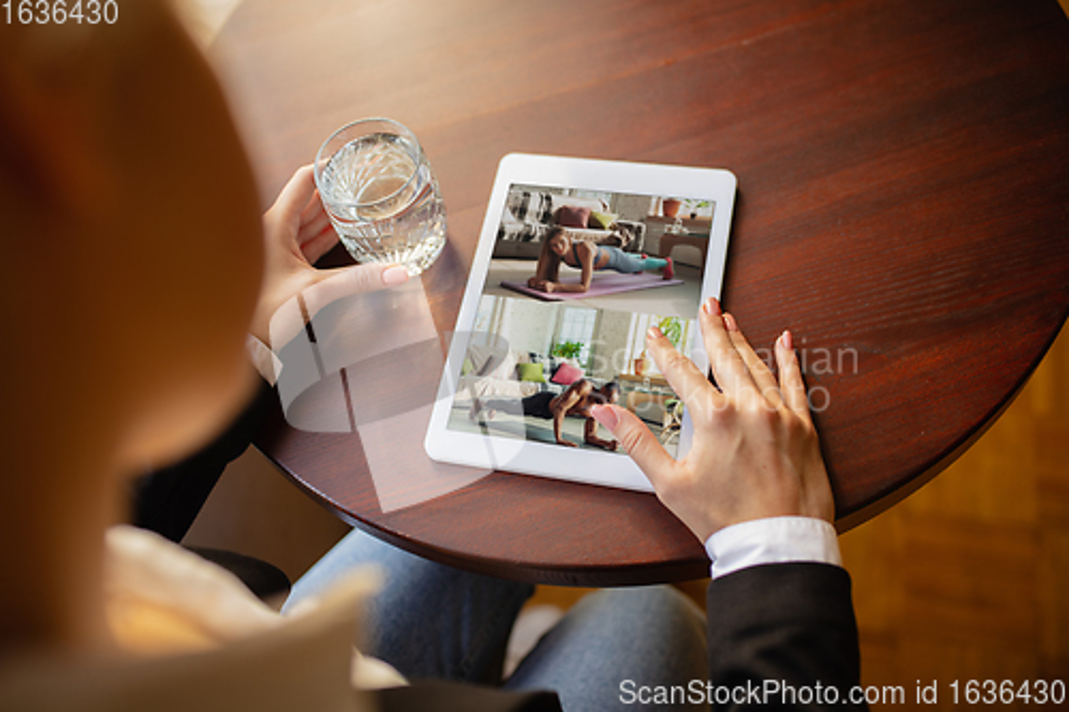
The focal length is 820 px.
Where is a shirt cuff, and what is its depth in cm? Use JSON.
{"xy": [772, 544], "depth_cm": 50.7}
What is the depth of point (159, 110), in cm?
28.2
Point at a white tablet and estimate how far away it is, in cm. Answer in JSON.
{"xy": [580, 313], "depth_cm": 59.5}
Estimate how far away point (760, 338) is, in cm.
57.2
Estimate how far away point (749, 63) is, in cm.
69.2
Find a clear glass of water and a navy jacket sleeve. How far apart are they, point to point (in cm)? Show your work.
Clear glass of water: pixel (381, 195), depth ≈ 60.4 cm
Navy jacket sleeve: pixel (785, 638), depth ≈ 48.8 cm
Difference in the image plane ≈ 38.9 cm
Depth difference = 60.4 - 48.8 = 11.6 cm
Distance = √(difference in the image plane² + depth difference²) = √(38.9² + 11.6²) = 40.6 cm
